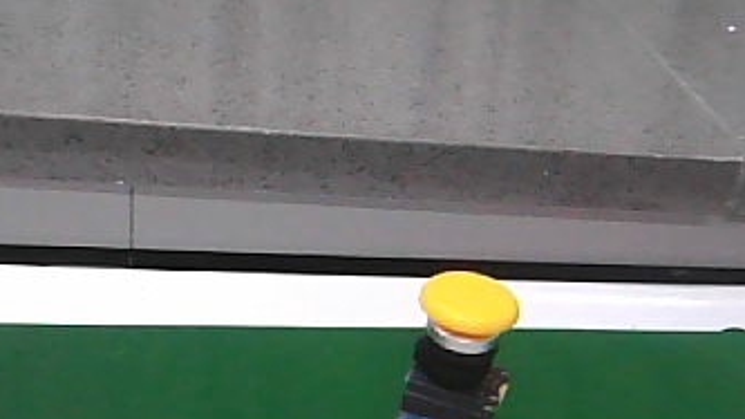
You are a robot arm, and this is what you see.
[request] Determine the physical width of the yellow button at pixel 464,301.
A: 0.03 metres
B: 0.07 metres
[reply] A
[request] How far does the camera sit from the yellow button at pixel 464,301?
A: 0.40 metres
B: 0.78 metres
[reply] A
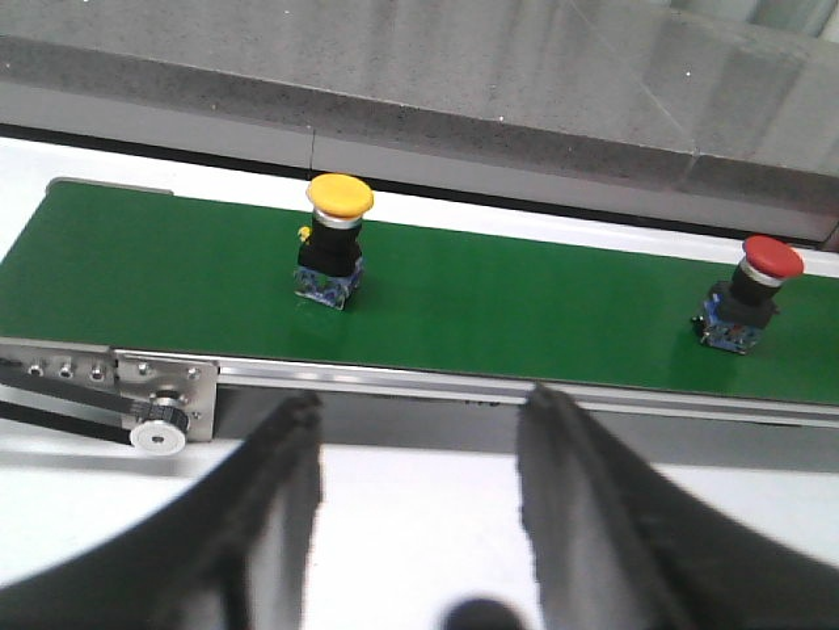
[request] How far does the camera sit from the red button at pixel 770,256?
A: 0.81 metres
B: 0.20 metres
C: 0.41 metres
D: 0.10 metres
[reply] C
